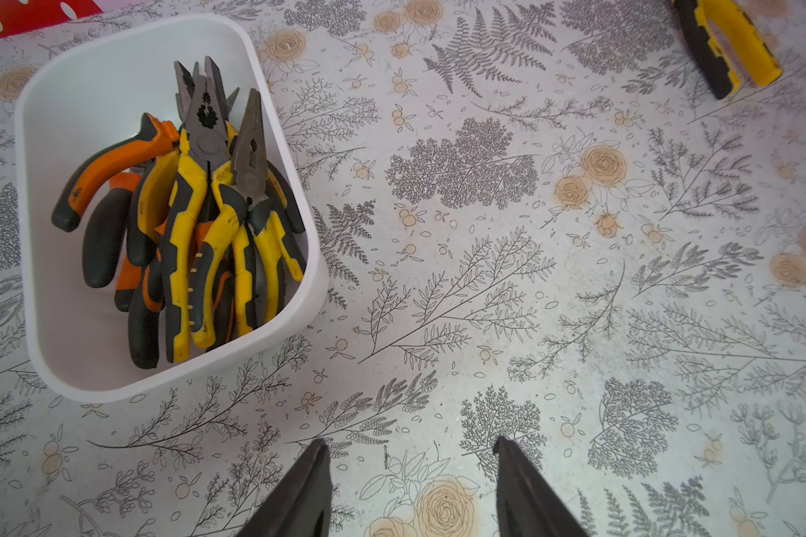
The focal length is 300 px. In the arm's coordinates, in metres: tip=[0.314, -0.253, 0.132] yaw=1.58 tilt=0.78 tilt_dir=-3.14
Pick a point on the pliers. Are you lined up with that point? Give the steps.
Pliers: at (744, 43)
Spot straight below the gripper: (420, 415)
Offset right in the image ≈ 0.302 m
Offset up in the image ≈ 0.298 m
Image right, in the arm's axes = (cos(yaw), sin(yaw)) = (cos(1.58), sin(1.58)) = (-0.009, 1.000)
Image up, in the arm's axes = (-sin(yaw), cos(yaw)) = (-1.000, -0.009)
Move = offset right × image right + offset up × image up = 0.302 × (-0.009, 1.000) + 0.298 × (-1.000, -0.009) = (-0.301, 0.299) m
Goal = tip + move = (0.314, -0.253) + (-0.301, 0.299) = (0.013, 0.046) m
Length of the move = √((-0.301)² + 0.299²) = 0.424 m
Lined up (within 0.02 m)? 0.424 ≥ 0.02, so no
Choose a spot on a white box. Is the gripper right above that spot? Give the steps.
White box: at (85, 99)
Spot straight below the gripper: (420, 415)
Offset right in the image ≈ -0.246 m
Offset up in the image ≈ 0.208 m
Image right, in the arm's axes = (cos(yaw), sin(yaw)) = (cos(1.58), sin(1.58)) = (-0.009, 1.000)
Image up, in the arm's axes = (-sin(yaw), cos(yaw)) = (-1.000, -0.009)
Move = offset right × image right + offset up × image up = -0.246 × (-0.009, 1.000) + 0.208 × (-1.000, -0.009) = (-0.206, -0.248) m
Goal = tip + move = (0.314, -0.253) + (-0.206, -0.248) = (0.108, -0.501) m
Length of the move = √((-0.206)² + (-0.248)²) = 0.322 m
Lined up (within 0.02 m)? 0.322 ≥ 0.02, so no
